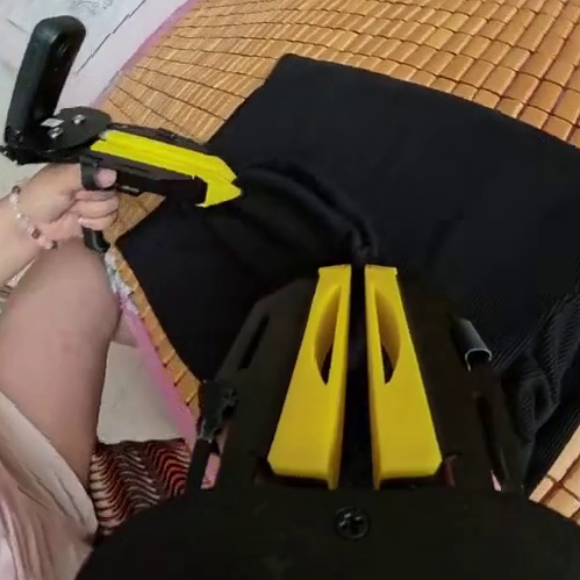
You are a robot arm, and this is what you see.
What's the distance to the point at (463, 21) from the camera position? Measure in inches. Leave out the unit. 11.2
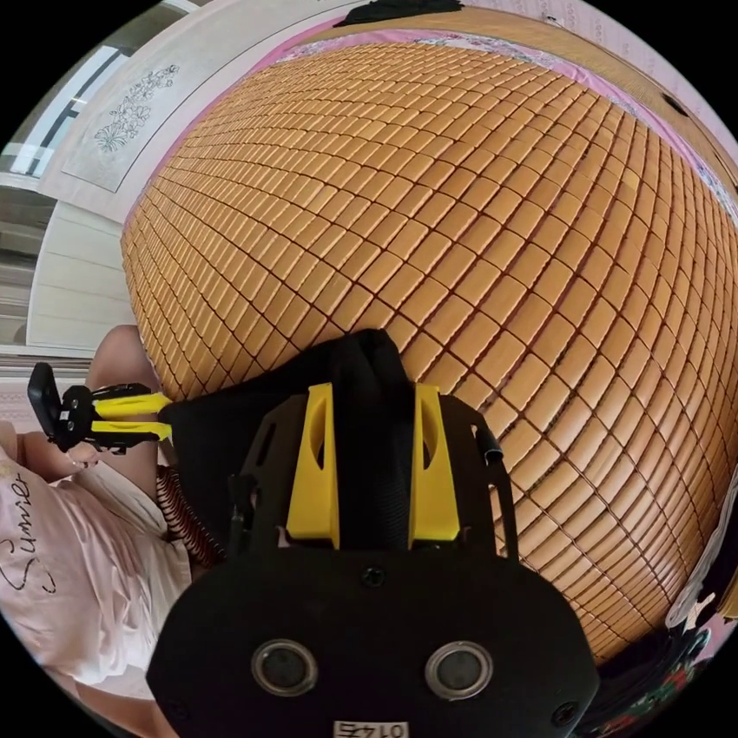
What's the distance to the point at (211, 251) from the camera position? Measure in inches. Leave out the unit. 12.3
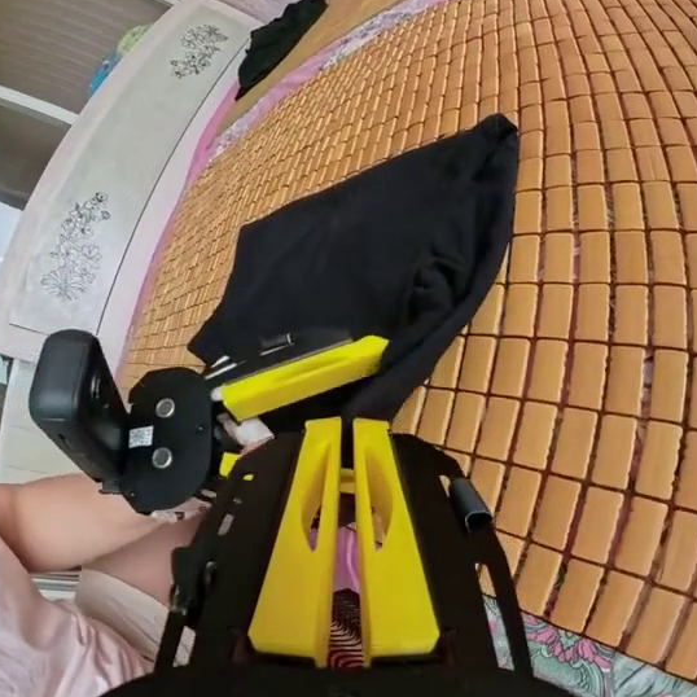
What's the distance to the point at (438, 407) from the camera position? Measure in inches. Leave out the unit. 11.4
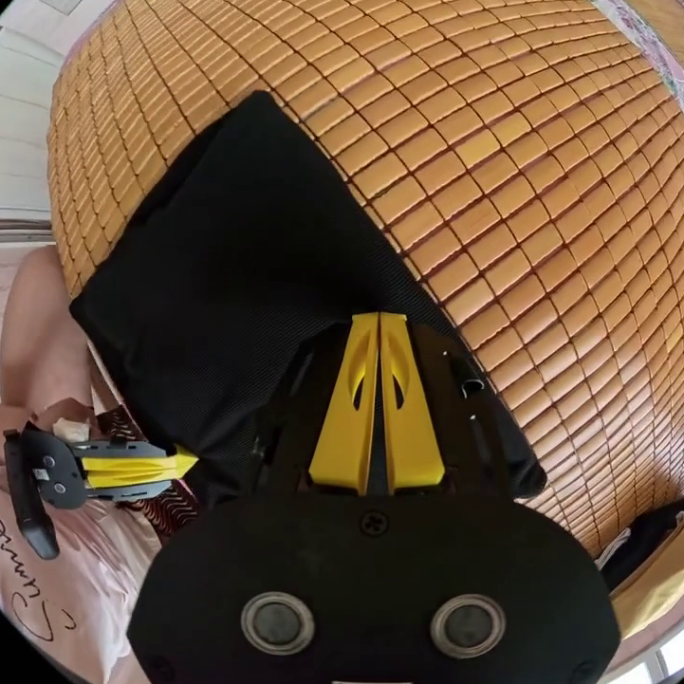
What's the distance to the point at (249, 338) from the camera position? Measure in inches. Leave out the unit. 6.8
